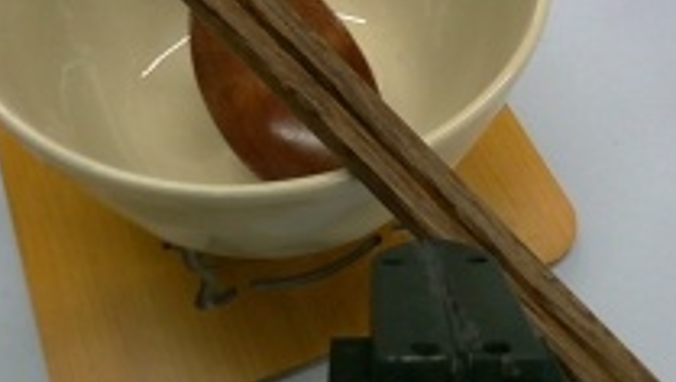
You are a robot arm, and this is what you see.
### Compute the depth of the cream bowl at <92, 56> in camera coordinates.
about 7.2 inches

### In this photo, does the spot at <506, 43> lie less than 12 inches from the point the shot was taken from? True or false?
true

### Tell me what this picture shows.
A cream bowl with a wooden spoon in it sits on a light wooden board, with two dark brown wooden sticks lying across the bowl and a black gripper in the foreground.

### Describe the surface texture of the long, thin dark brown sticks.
They have a rough, streaky wood grain running along their length.

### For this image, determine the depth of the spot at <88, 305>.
about 7.0 inches

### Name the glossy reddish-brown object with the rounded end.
It is a wooden spoon.

